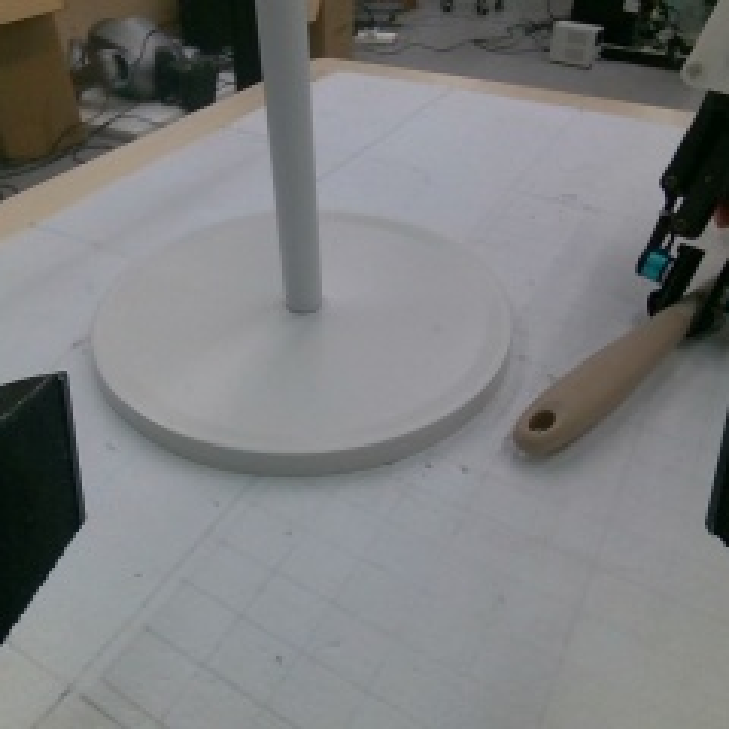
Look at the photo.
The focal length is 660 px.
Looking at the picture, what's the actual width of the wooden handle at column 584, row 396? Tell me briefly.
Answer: 1 inch wide.
